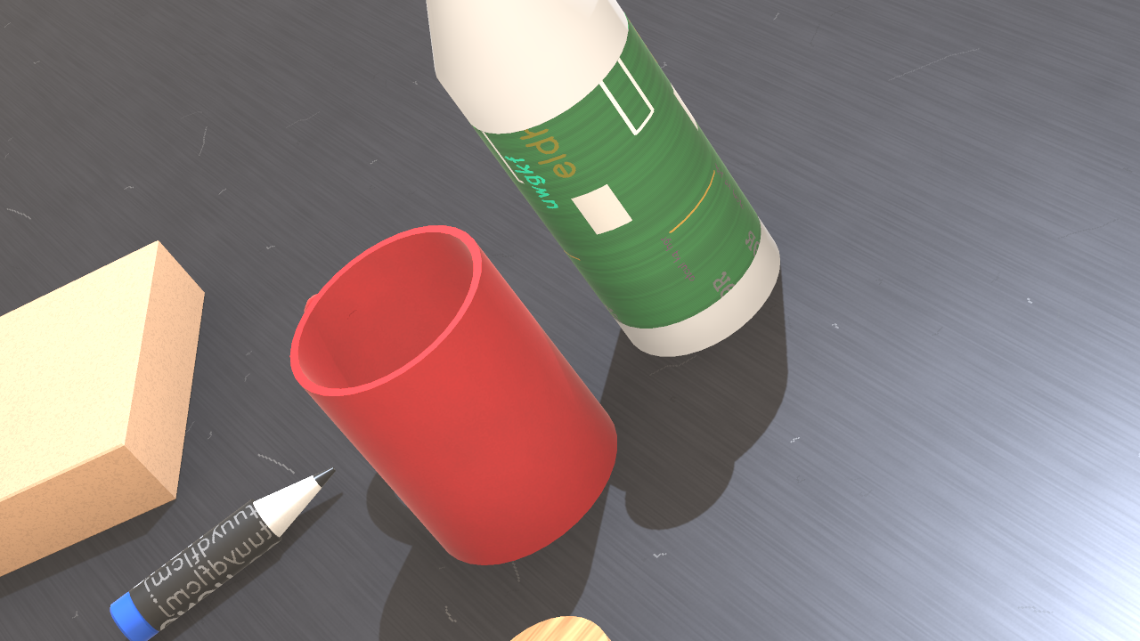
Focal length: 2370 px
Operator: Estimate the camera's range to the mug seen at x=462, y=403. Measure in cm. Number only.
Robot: 73.6
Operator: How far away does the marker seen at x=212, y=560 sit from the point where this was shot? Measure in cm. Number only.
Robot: 83.8
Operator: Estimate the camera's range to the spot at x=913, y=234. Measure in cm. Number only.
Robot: 78.7
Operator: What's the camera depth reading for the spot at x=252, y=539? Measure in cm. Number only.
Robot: 83.9
